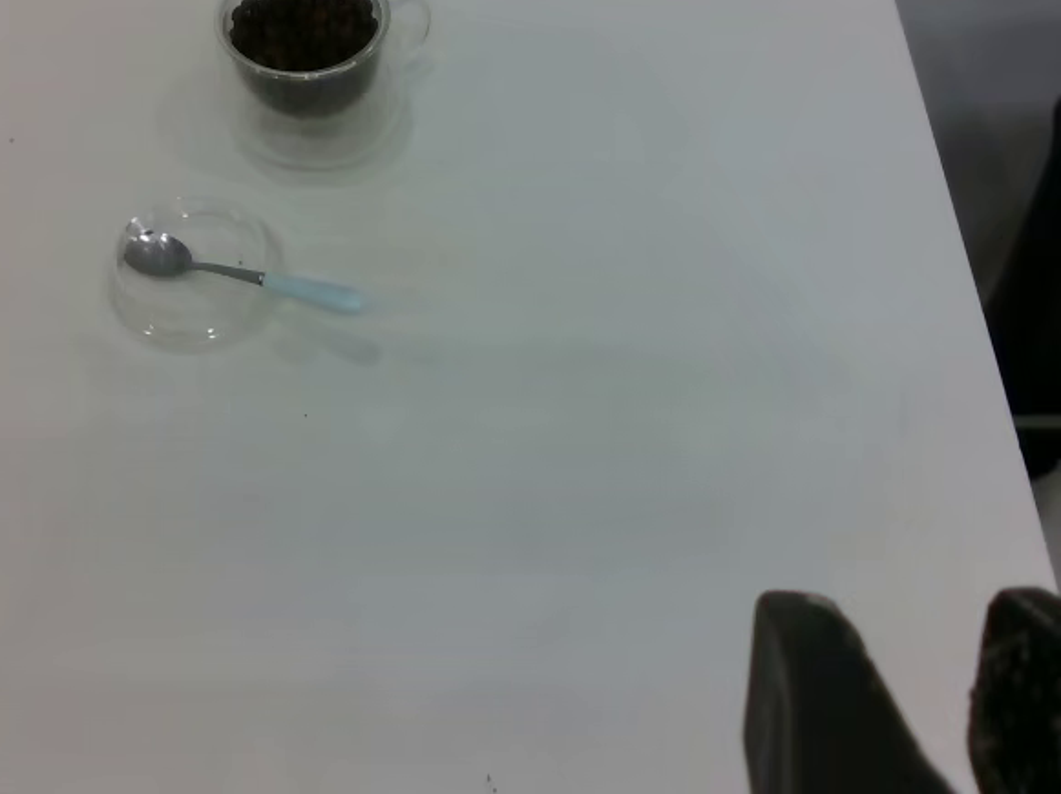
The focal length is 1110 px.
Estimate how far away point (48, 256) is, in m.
0.571
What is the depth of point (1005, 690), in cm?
12.1
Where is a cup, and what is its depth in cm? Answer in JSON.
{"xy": [320, 117], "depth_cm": 58.3}
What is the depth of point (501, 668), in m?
0.466
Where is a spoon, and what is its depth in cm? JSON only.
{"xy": [154, 254], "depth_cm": 56.5}
